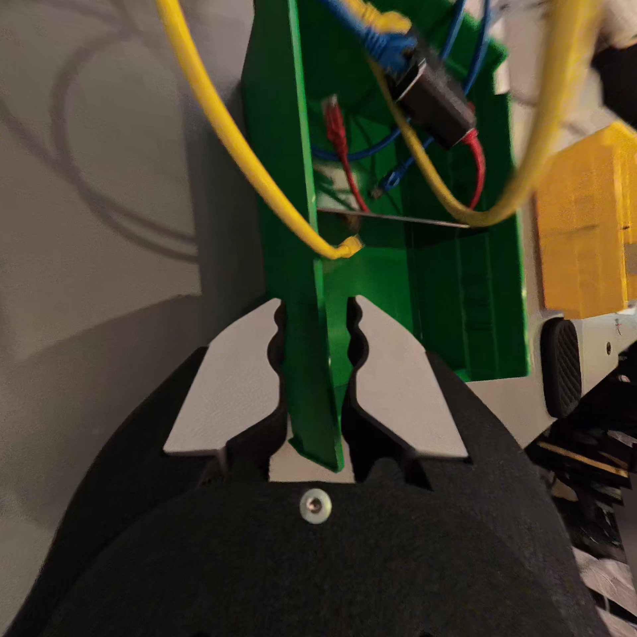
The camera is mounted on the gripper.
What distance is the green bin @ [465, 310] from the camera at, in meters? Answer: About 0.267 m
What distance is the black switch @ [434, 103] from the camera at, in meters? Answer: About 0.159 m
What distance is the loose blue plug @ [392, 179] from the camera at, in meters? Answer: About 0.257 m
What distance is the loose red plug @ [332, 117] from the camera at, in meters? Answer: About 0.205 m
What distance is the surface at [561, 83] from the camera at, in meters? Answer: About 0.078 m
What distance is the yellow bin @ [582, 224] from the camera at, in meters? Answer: About 0.446 m
